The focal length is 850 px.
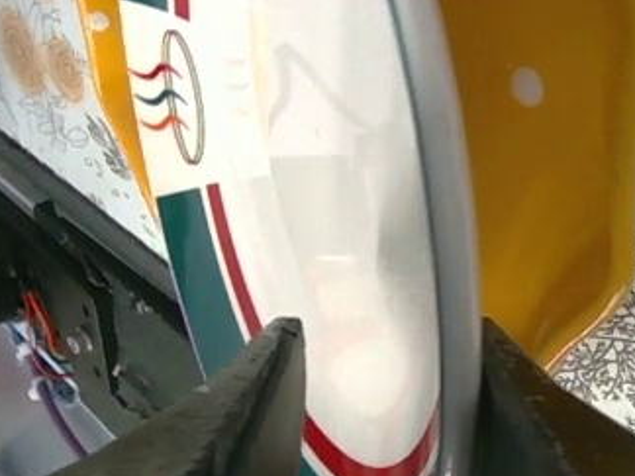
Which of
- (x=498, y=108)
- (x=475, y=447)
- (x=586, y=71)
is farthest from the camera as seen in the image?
(x=498, y=108)

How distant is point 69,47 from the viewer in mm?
344

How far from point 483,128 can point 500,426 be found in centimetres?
9.8

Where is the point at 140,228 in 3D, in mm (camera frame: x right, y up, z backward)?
(-73, 4, -360)

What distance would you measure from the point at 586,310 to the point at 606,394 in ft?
0.14

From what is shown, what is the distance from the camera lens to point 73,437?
529 millimetres

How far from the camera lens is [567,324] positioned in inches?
6.82

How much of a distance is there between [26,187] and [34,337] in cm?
12.9

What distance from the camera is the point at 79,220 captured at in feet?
1.34

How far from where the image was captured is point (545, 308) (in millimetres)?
184

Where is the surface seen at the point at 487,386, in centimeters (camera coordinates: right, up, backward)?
(2.2, -1.9, -10.9)

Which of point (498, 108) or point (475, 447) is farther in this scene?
point (498, 108)

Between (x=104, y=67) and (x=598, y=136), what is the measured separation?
6.56 inches

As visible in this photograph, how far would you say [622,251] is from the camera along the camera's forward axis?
16.1 cm

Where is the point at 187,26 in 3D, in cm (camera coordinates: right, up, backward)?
(-3.2, 5.3, -21.4)

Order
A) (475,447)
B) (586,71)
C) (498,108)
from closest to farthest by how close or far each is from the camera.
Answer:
(475,447) → (586,71) → (498,108)

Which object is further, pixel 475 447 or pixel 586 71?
pixel 586 71

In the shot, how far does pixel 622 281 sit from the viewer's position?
0.16 metres

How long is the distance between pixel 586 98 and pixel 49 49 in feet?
0.85

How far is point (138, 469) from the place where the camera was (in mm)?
81

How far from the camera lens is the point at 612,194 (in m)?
0.16

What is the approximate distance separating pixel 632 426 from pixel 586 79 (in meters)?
0.09
